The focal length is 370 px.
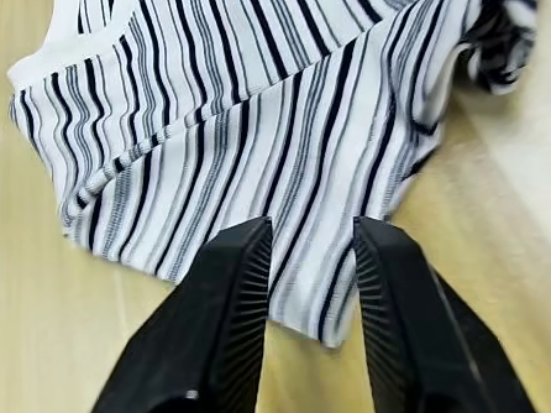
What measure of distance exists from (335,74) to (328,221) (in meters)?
0.05

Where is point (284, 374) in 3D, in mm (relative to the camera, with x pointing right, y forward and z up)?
(3, 109, -48)

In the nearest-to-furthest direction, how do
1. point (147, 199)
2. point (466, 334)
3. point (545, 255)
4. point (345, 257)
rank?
point (466, 334)
point (545, 255)
point (345, 257)
point (147, 199)

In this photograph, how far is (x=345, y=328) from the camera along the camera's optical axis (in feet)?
0.34

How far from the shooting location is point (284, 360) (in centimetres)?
11.0

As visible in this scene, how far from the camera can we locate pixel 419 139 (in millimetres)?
103

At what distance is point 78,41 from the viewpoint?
0.21 metres

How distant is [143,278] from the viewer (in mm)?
150

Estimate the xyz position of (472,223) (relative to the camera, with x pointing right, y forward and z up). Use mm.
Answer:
(51, 91, -4)

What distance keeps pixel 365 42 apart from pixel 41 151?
0.16 meters

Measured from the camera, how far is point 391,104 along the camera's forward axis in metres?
0.11

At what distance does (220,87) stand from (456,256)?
10.8cm

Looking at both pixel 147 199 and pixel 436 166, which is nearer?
pixel 436 166

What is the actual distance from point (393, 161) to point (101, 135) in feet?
0.44

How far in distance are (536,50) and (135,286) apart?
0.15 meters

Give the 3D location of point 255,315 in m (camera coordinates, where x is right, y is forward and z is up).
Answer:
(-0.004, 0.076, -0.022)

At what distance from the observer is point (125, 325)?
148mm

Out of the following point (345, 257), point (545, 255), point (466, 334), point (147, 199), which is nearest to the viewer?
point (466, 334)

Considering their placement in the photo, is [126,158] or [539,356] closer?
[539,356]

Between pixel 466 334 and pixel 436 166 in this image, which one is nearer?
pixel 466 334

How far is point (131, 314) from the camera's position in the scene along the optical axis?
0.485 feet

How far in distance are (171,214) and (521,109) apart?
121 millimetres

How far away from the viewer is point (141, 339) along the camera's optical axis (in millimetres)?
62
